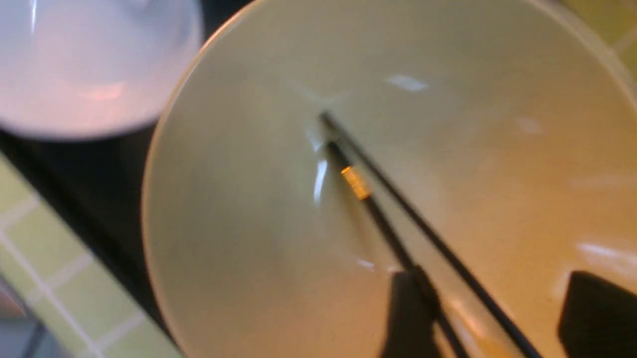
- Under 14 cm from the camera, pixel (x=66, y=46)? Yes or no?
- no
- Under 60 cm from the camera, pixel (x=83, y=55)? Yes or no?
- yes
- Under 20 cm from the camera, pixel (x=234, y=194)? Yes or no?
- no
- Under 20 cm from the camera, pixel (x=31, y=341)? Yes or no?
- no
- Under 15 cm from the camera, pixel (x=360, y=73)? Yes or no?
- no
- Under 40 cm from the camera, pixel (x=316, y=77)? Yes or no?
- yes
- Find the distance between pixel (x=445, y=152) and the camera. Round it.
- Around 25 cm.
